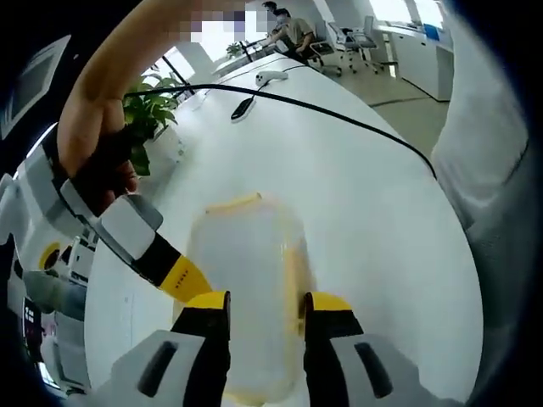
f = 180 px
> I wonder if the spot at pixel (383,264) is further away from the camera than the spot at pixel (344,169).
No
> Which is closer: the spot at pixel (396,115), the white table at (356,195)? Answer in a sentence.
That's the white table at (356,195).
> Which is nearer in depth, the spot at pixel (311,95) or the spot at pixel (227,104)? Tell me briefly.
Should be the spot at pixel (311,95).
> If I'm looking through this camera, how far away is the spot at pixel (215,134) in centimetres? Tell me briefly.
46.3 centimetres from the camera.
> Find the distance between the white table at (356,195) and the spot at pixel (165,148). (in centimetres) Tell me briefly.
Just about 44.5 centimetres.
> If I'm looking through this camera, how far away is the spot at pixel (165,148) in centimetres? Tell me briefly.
Looks like 39.1 centimetres.
